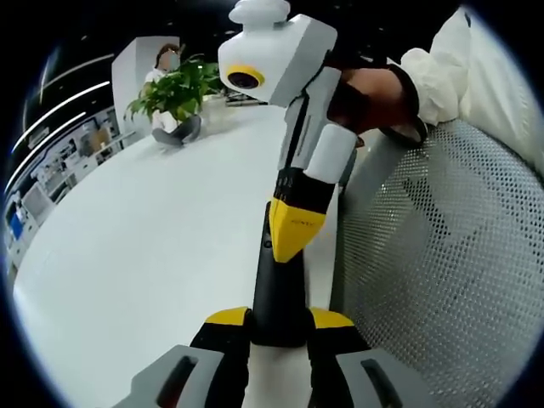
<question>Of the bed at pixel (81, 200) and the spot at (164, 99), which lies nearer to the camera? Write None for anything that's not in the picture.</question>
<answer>None</answer>
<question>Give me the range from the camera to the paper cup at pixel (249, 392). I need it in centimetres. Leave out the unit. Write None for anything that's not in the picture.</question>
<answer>None</answer>
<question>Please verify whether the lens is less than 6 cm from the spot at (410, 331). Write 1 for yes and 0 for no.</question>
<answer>0</answer>
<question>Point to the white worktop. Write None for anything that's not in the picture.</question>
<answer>(145, 246)</answer>
